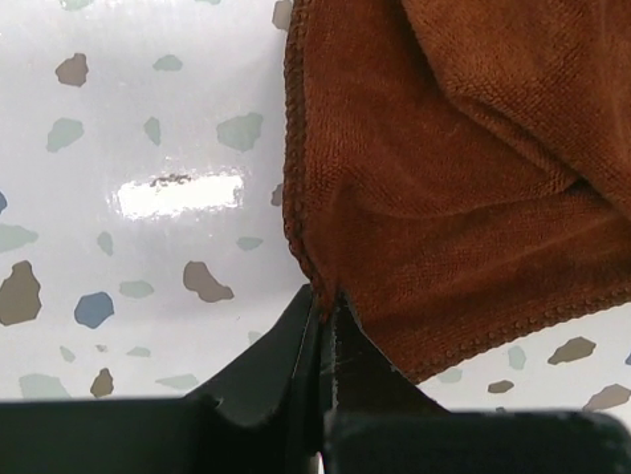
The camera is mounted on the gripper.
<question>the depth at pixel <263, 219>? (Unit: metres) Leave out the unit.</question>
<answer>0.177</answer>
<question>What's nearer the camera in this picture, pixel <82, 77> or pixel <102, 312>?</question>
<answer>pixel <82, 77></answer>
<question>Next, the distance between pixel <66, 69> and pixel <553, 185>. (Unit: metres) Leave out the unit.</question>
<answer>0.152</answer>
